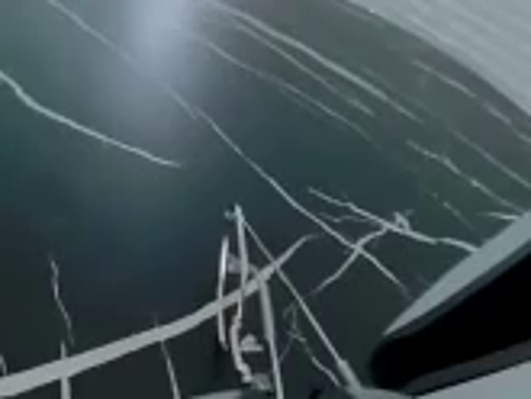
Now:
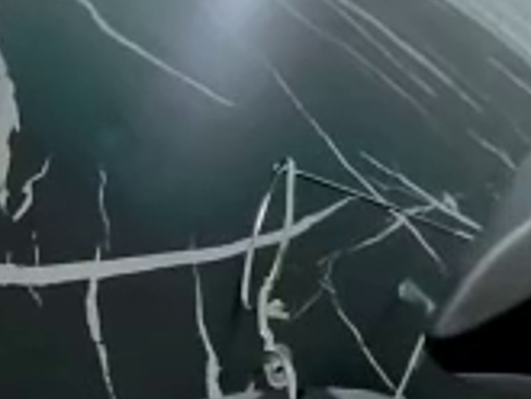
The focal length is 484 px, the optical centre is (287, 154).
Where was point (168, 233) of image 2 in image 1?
[130, 314]
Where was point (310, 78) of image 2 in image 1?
[246, 120]
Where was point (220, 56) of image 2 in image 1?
[152, 113]
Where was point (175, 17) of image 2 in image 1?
[100, 79]
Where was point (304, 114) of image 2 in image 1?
[245, 159]
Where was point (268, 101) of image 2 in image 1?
[208, 152]
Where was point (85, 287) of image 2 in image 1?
[57, 389]
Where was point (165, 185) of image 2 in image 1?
[118, 264]
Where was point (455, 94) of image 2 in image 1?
[390, 107]
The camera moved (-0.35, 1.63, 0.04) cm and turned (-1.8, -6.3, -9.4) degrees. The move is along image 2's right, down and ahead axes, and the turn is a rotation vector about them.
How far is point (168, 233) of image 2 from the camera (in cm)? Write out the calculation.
Match in image 1: (130, 314)
Lens distortion: too large to triangulate
Depth by eye: about 18.3 cm
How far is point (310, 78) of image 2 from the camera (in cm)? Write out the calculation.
Match in image 1: (246, 120)
Lens distortion: small
Corrected for the turn = (246, 120) rotated by (1.8, 6.3, 9.4) degrees = (306, 103)
Parallax in y = 103 - 78 = 25 px
Pixels from centre = 103 - 154 = -51 px
Depth = (focal length * move down - pixels from centre * move ahead) / parallax = (484 * 1.63 - (-51) * 0.04) / 25 = (788.92 - (-2.04)) / 25 = 790.96 / 25 = 31.6 cm
